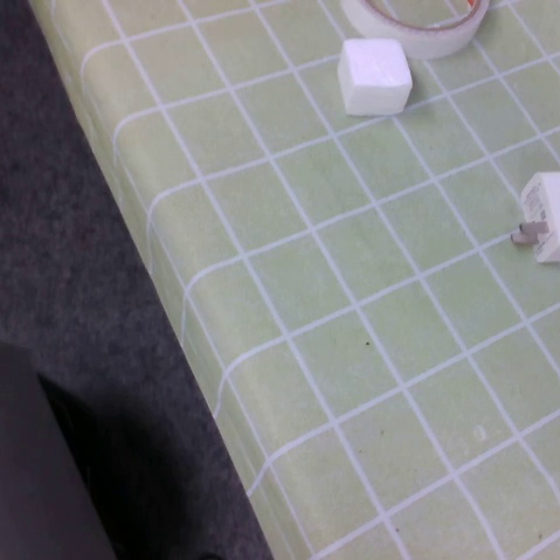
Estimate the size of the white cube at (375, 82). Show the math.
Actual size ≈ 4.0 cm
Edges: (375, 39), (375, 115)
Apparent size = 115 - 39 = 76 px
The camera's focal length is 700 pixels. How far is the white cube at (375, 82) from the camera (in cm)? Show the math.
Distance = focal length × actual size / apparent size = 700 × 4.0 / 76 = 36.8 cm
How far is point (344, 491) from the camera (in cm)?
31.6
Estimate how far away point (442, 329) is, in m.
0.358
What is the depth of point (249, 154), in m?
0.375
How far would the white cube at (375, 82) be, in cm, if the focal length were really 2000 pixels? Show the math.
Distance = focal length × actual size / apparent size = 2000 × 4.0 / 76 = 105.3 cm
